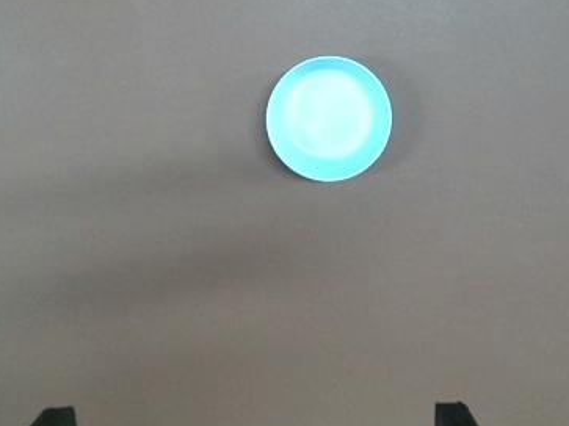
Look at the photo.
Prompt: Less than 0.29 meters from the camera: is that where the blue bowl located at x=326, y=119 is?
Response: no

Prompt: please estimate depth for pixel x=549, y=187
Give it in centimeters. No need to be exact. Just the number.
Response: 63

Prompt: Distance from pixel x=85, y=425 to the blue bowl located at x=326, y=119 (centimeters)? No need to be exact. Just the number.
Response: 46

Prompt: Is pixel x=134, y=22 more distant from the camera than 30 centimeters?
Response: yes

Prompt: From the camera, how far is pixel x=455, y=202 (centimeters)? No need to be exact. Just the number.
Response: 64

